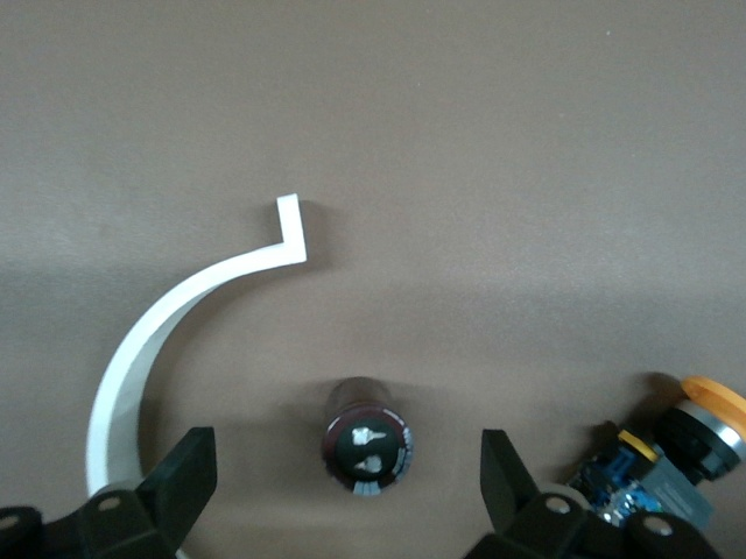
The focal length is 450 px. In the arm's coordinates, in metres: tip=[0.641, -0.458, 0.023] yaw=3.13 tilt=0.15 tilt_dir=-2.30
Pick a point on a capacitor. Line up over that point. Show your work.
Capacitor: pixel (367, 450)
Where the gripper would land: (348, 455)
Gap right in the picture ≈ 0.006 m
Gap up in the picture ≈ 0.007 m
Picture right, in the arm's axes = (cos(yaw), sin(yaw)) = (cos(3.13), sin(3.13)) = (-1.000, 0.012)
Picture up, in the arm's axes = (-sin(yaw), cos(yaw)) = (-0.012, -1.000)
Move = gap right × picture right + gap up × picture up = 0.006 × (-1.000, 0.012) + 0.007 × (-0.012, -1.000) = (-0.006, -0.007) m
New position = tip + move = (0.641, -0.458) + (-0.006, -0.007) = (0.635, -0.465) m
Length of the move = √((-0.006)² + (-0.007)²) = 0.009 m
Lined up before moving (within 0.02 m)? 0.009 < 0.02, so yes
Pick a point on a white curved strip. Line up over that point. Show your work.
White curved strip: pixel (153, 338)
Where the gripper would land: (348, 455)
Gap right in the picture ≈ -0.070 m
Gap up in the picture ≈ 0.043 m
Picture right, in the arm's axes = (cos(yaw), sin(yaw)) = (cos(3.13), sin(3.13)) = (-1.000, 0.012)
Picture up, in the arm's axes = (-sin(yaw), cos(yaw)) = (-0.012, -1.000)
Move = gap right × picture right + gap up × picture up = -0.070 × (-1.000, 0.012) + 0.043 × (-0.012, -1.000) = (0.069, -0.044) m
New position = tip + move = (0.641, -0.458) + (0.069, -0.044) = (0.710, -0.502) m
Length of the move = √(0.069² + (-0.044)²) = 0.082 m
Lined up before moving (within 0.02 m)? 0.082 ≥ 0.02, so no
